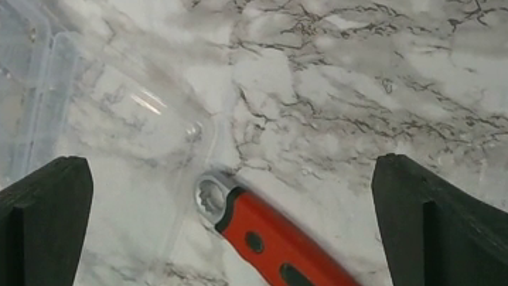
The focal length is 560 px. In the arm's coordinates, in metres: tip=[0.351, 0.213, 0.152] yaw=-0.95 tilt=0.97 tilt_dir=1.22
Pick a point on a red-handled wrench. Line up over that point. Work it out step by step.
Red-handled wrench: at (296, 266)
Going straight down, the gripper lands at: (430, 106)
Error right in the picture ≈ -0.067 m
Error up in the picture ≈ -0.090 m
Picture right, in the arm's axes = (cos(yaw), sin(yaw)) = (cos(-0.95), sin(-0.95)) = (0.582, -0.813)
Picture up, in the arm's axes = (-sin(yaw), cos(yaw)) = (0.813, 0.582)
Move = error right × picture right + error up × picture up = -0.067 × (0.582, -0.813) + (-0.090) × (0.813, 0.582) = (-0.112, 0.002) m
Goal = tip + move = (0.351, 0.213) + (-0.112, 0.002) = (0.239, 0.215) m
Length of the move = √((-0.112)² + 0.002²) = 0.112 m
Lined up already (within 0.02 m)? 0.112 ≥ 0.02, so no
